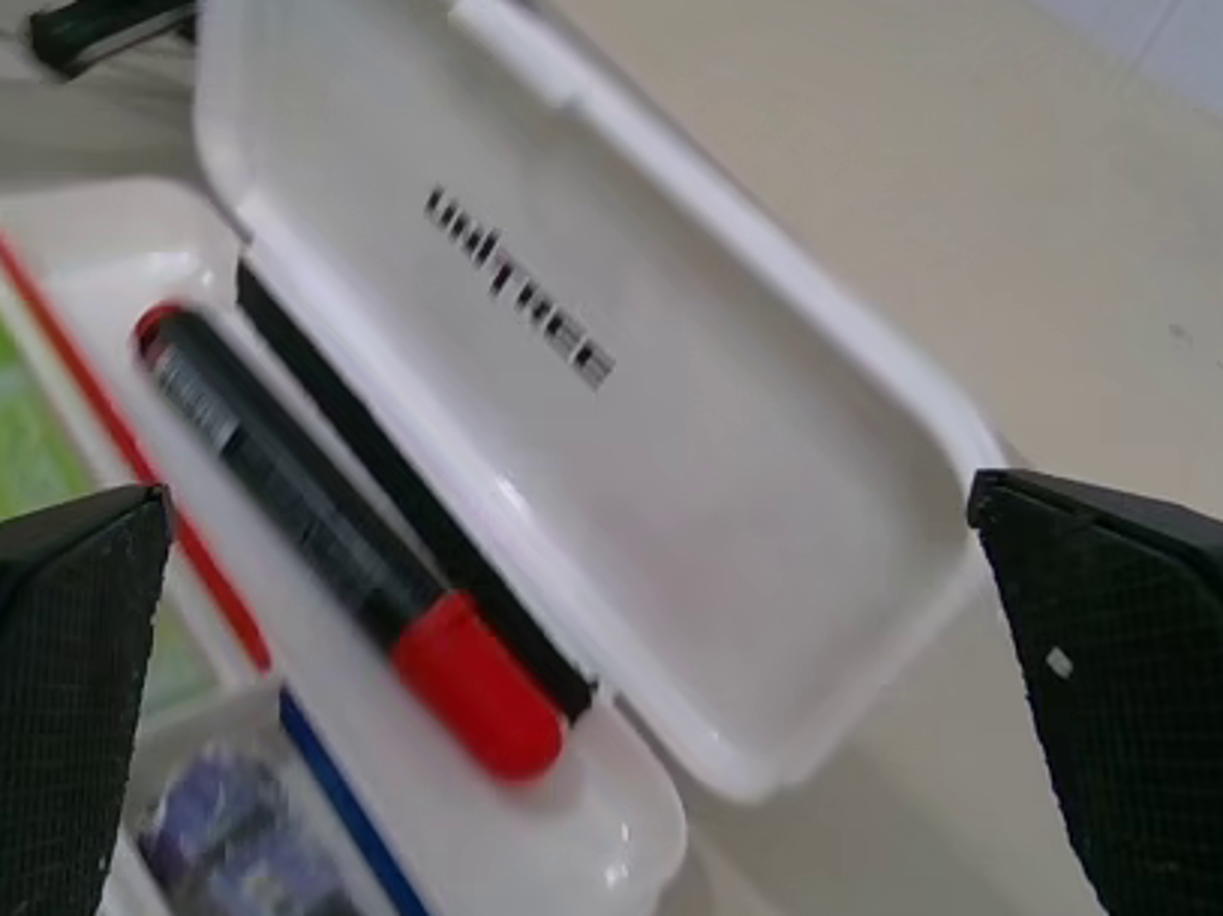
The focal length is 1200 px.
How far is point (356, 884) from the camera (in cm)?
20.1
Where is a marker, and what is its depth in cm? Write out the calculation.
Location: (407, 608)
Edges: (313, 570), (377, 516)
Size in the image = √((377 - 313)² + (570 - 516)²) = 84 px
Actual size ≈ 1.7 cm
Distance = focal length · actual size / size in the image = 1200 · 1.7 / 84 = 24.3 cm
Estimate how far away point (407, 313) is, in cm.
27.9
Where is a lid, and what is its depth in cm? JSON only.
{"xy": [659, 527], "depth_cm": 23.5}
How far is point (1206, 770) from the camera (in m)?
0.071
